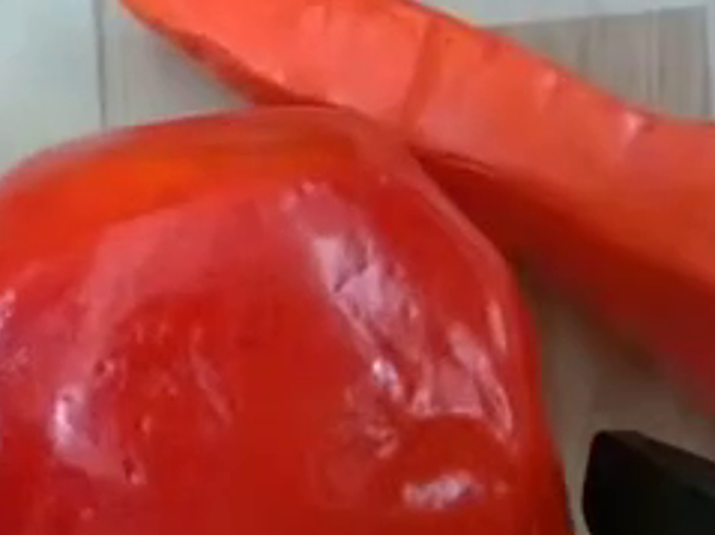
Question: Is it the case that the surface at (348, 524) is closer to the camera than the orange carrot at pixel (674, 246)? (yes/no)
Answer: yes

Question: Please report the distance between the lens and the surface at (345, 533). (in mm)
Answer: around 96 millimetres

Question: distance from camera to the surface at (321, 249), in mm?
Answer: around 96 millimetres

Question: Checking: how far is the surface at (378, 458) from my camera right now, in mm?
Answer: around 97 millimetres

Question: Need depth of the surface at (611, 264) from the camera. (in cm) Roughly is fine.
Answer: around 14 centimetres

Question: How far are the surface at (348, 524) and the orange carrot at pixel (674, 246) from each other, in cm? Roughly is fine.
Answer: around 6 centimetres

